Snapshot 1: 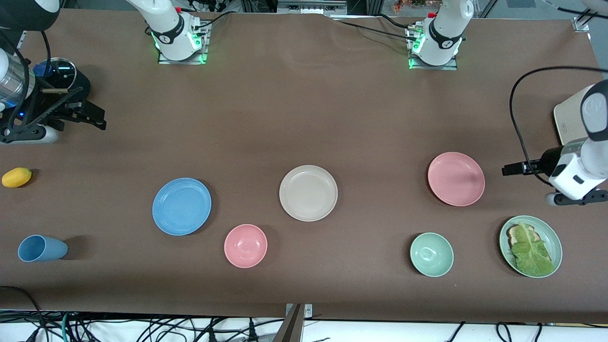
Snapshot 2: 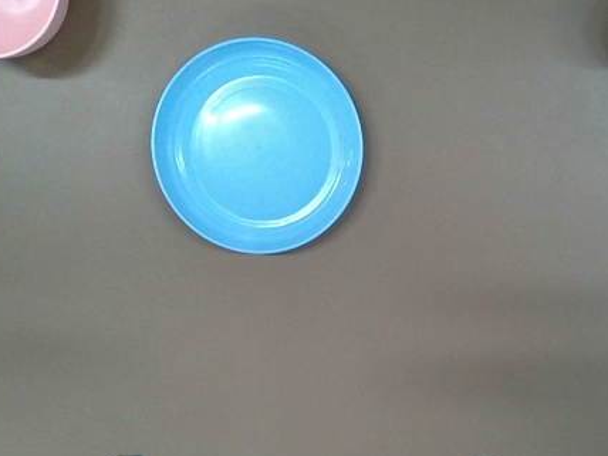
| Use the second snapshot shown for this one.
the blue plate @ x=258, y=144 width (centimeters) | 20 |
